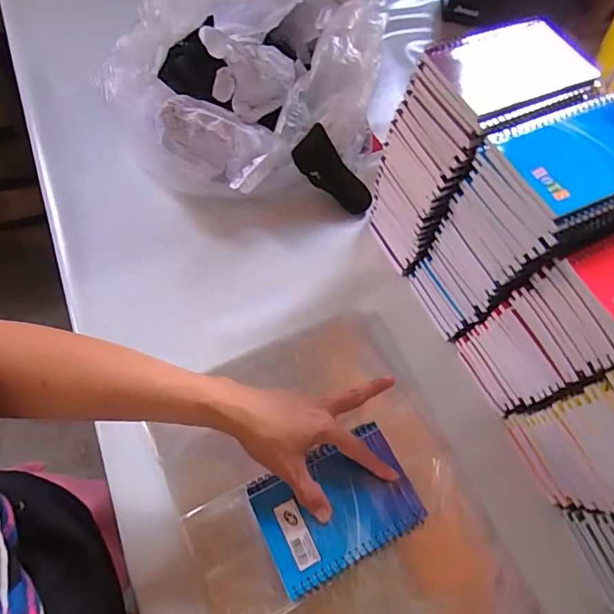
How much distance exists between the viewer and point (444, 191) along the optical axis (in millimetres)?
419

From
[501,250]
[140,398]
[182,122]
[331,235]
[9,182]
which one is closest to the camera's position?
[140,398]

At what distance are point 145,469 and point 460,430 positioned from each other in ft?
1.039

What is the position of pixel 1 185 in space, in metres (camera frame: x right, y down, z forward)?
(-0.767, -0.306, 1.143)

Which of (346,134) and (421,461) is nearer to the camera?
(421,461)

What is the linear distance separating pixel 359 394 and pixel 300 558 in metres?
0.142

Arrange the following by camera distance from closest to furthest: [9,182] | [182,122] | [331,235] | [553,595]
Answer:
[553,595], [182,122], [331,235], [9,182]

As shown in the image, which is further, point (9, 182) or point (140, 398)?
point (9, 182)

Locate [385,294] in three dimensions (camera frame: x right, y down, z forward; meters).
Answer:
(0.091, -0.015, 0.542)

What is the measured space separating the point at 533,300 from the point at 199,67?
540mm

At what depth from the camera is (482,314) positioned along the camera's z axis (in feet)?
1.537

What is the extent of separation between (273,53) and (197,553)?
54.4 cm

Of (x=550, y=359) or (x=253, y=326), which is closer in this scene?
(x=550, y=359)

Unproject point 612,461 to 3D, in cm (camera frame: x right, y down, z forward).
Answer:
(23.6, 11.9, 36.6)

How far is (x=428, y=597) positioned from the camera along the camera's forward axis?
0.430 metres

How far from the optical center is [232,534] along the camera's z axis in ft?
1.419

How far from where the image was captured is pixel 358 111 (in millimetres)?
572

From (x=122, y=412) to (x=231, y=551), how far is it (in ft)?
0.582

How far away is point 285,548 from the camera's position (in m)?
0.379

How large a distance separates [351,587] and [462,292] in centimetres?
30.3

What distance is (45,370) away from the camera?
31.4 cm

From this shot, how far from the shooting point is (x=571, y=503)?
1.474ft

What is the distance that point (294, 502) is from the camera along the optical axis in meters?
0.390
